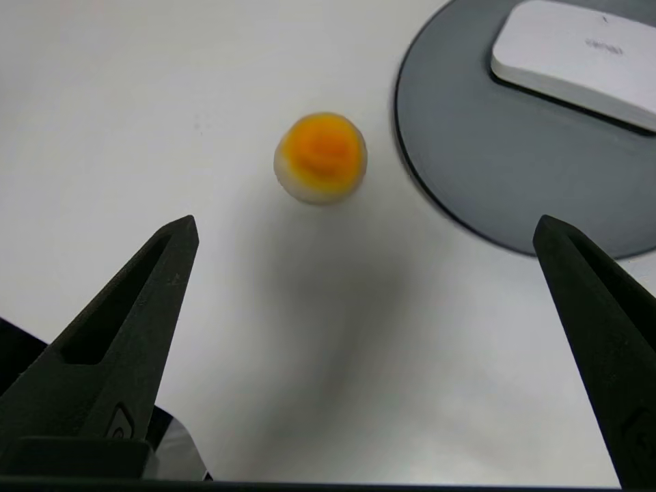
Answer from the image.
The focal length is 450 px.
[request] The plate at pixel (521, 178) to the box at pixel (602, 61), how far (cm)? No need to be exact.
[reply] Looks like 9 cm.
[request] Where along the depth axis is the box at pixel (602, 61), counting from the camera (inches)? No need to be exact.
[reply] I'd estimate 12 in.
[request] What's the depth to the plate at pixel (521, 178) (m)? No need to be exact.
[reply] The plate at pixel (521, 178) sits about 0.31 m away.
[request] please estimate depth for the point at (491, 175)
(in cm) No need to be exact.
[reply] It's 32 cm away.
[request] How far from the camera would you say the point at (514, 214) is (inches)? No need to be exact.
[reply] The camera is 12 in from the point at (514, 214).
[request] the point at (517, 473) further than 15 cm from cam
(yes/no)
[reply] Yes
